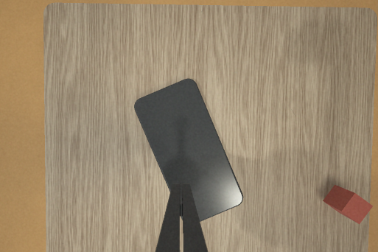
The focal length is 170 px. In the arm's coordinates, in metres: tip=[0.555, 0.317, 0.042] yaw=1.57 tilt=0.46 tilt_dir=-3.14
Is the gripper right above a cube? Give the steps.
Cube: at (348, 203)
Going straight down, the gripper lands at: (181, 170)
Offset right in the image ≈ 0.169 m
Offset up in the image ≈ -0.032 m
Image right, in the arm's axes = (cos(yaw), sin(yaw)) = (cos(1.57), sin(1.57)) = (0.001, 1.000)
Image up, in the arm's axes = (-sin(yaw), cos(yaw)) = (-1.000, 0.001)
Move = offset right × image right + offset up × image up = 0.169 × (0.001, 1.000) + (-0.032) × (-1.000, 0.001) = (0.032, 0.169) m
Goal = tip + move = (0.555, 0.317) + (0.032, 0.169) = (0.587, 0.486) m
Length of the move = √(0.032² + 0.169²) = 0.172 m
Lined up (within 0.02 m)? 0.172 ≥ 0.02, so no
